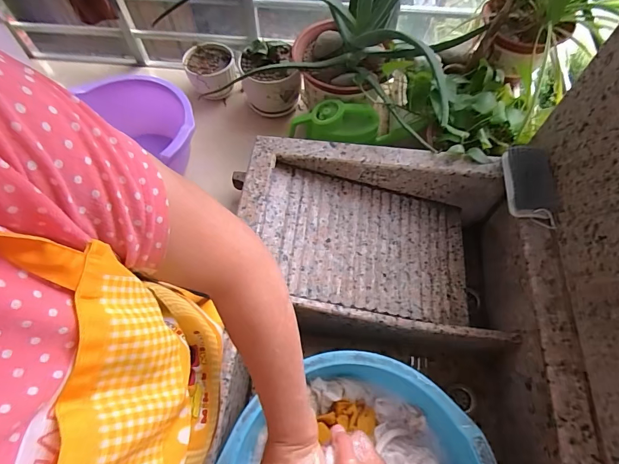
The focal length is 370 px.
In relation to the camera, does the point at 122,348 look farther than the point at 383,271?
No

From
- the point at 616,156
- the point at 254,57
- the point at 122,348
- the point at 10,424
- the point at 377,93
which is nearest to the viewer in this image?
the point at 10,424

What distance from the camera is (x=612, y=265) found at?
498 millimetres

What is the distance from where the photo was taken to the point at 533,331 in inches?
24.27

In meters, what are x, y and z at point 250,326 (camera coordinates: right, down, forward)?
(-0.055, 0.088, 0.344)

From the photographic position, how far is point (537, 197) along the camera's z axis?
25.09 inches

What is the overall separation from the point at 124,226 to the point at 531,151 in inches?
26.87

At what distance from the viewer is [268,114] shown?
3.438ft

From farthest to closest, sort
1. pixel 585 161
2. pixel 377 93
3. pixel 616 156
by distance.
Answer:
pixel 377 93 → pixel 585 161 → pixel 616 156

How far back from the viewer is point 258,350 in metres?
0.36

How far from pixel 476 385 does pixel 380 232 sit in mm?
352

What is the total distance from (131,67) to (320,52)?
650 millimetres

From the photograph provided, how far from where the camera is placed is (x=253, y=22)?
1.03m

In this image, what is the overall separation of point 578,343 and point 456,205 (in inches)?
13.32

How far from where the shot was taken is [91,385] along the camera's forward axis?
8.42 inches

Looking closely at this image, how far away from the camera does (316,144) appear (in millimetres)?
720

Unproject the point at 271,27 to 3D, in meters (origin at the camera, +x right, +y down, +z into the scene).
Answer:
(-0.106, -0.564, 1.025)

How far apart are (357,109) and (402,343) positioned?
52.4 cm

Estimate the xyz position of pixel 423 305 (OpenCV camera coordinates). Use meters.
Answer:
(0.209, 0.136, 0.687)

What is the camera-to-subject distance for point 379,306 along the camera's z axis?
664 mm

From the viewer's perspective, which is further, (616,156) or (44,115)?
(616,156)

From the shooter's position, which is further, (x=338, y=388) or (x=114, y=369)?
(x=338, y=388)

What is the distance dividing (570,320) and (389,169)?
37.8 centimetres
